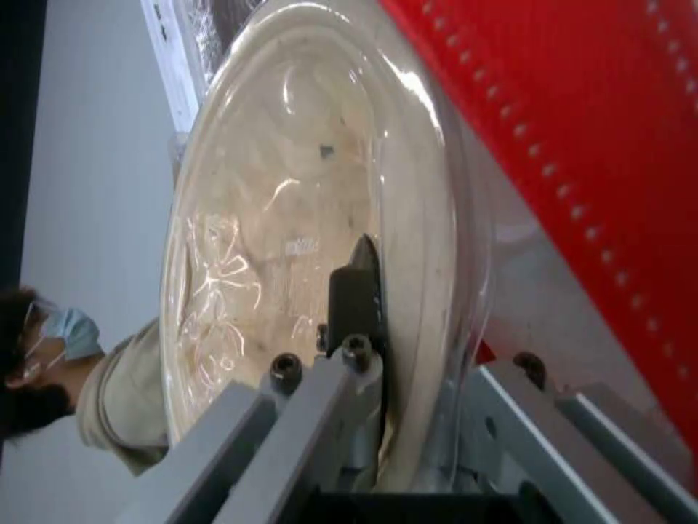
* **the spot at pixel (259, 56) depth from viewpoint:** 6.6 inches.
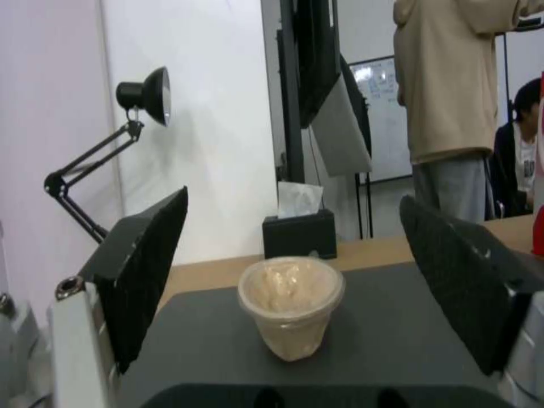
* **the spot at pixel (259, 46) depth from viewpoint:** 35.4 inches.
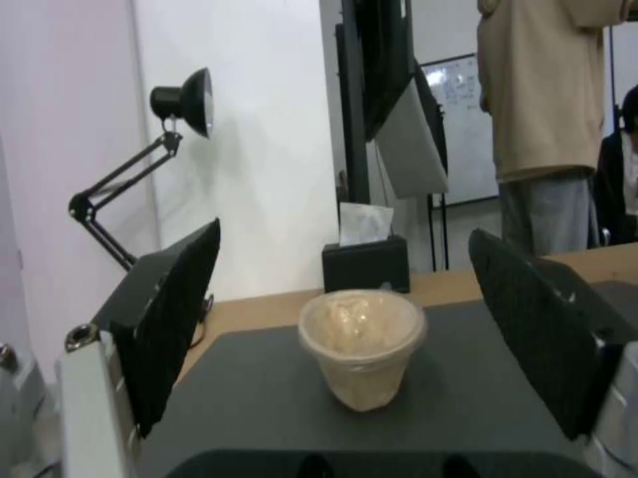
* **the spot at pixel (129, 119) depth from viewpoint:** 35.8 inches.
